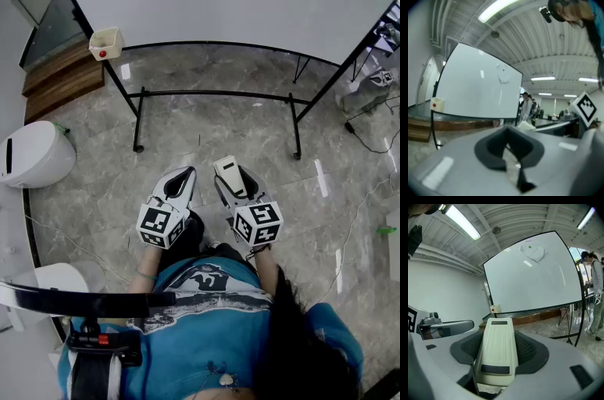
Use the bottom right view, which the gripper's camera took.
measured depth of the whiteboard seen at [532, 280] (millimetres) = 482
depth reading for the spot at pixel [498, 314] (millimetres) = 754
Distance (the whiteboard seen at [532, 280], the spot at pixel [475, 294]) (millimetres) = 2502
